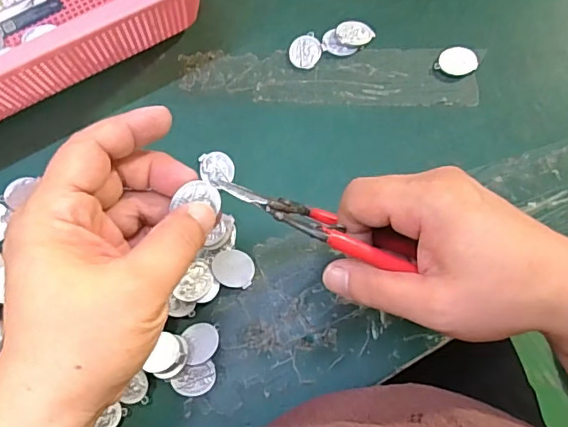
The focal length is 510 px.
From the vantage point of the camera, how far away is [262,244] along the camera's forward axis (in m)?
0.312

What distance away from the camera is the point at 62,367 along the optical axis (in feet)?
0.586

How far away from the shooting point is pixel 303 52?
13.67 inches

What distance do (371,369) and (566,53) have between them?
0.816ft

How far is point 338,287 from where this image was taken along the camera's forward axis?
0.240 m

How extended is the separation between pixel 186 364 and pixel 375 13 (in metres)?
0.264

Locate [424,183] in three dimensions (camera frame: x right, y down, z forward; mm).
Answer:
(62, -13, 224)

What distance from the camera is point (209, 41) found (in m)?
0.355

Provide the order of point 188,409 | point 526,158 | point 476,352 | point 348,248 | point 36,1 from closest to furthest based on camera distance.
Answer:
point 348,248
point 188,409
point 526,158
point 36,1
point 476,352

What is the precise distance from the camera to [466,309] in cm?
21.2

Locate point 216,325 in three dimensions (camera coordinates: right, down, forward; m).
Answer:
(-0.039, 0.065, 0.297)

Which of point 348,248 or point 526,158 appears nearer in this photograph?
point 348,248

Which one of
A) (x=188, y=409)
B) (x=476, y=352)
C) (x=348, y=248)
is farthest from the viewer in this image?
(x=476, y=352)

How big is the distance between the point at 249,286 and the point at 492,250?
0.144 meters

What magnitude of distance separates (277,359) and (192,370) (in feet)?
0.159

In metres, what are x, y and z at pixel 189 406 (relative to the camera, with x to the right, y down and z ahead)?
(-0.053, 0.108, 0.286)

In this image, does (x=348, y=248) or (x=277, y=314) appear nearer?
(x=348, y=248)

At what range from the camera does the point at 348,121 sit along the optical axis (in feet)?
1.097

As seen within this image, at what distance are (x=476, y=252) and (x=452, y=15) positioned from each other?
0.216 m

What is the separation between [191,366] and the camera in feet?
0.946

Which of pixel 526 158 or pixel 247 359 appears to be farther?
pixel 526 158

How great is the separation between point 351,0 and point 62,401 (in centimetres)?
30.8

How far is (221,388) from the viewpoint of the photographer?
0.945 feet
